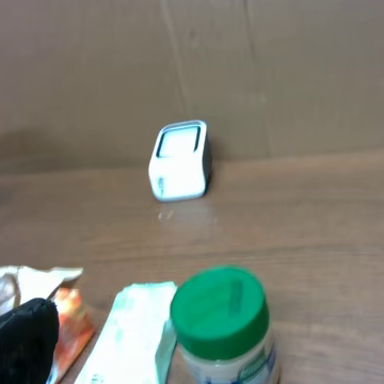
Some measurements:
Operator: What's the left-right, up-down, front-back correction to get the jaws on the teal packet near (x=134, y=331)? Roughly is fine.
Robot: The gripper-frame move from the fingertips to the teal packet near (x=134, y=331) is 8 cm left, 16 cm down and 15 cm forward.
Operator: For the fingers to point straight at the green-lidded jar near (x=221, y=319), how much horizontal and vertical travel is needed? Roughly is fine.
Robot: The horizontal and vertical correction to target the green-lidded jar near (x=221, y=319) is 0 cm left and 9 cm down.
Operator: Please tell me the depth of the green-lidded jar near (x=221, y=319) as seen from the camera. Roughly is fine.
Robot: The green-lidded jar near (x=221, y=319) is at a depth of 22 cm.
